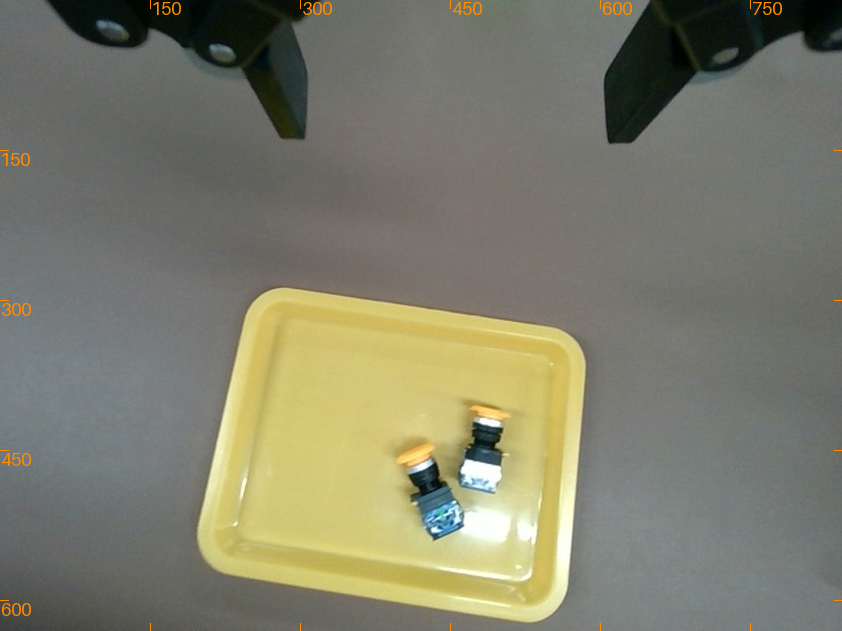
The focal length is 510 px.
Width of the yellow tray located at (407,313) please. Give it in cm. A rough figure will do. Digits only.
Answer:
34
